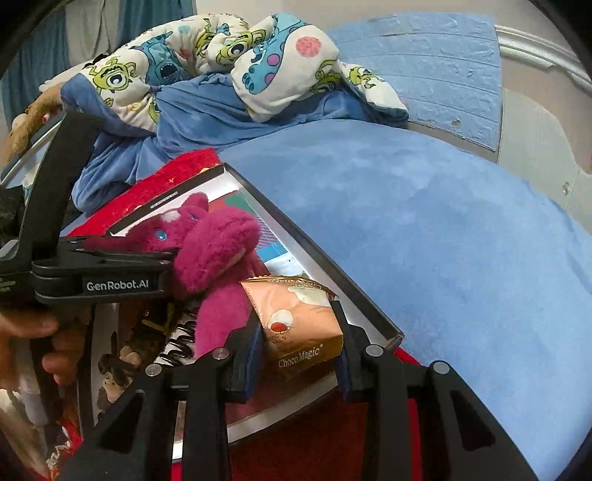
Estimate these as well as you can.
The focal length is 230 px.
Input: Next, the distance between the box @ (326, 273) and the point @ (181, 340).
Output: 4.2 inches.
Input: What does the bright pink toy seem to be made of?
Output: It seems to be made of soft, fuzzy plush fabric.
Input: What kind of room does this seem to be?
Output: It looks like a bedroom, with bedding and a blanket in view.
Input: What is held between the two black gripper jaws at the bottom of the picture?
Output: a small snack packet
